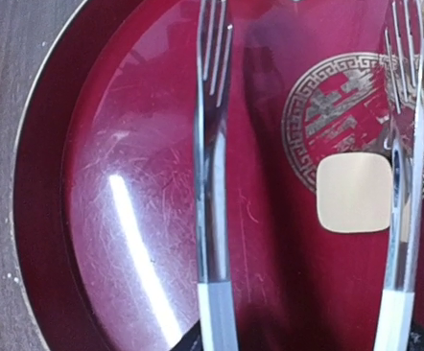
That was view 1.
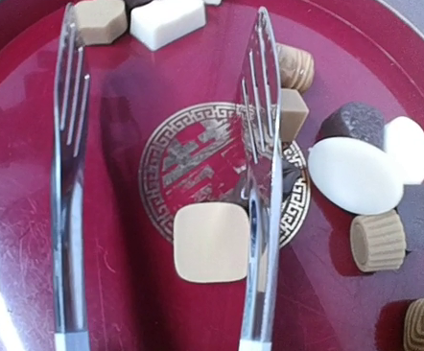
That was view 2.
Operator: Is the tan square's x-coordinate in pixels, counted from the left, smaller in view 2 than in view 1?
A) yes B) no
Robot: A) yes
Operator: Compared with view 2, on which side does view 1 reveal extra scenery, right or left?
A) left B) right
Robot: A) left
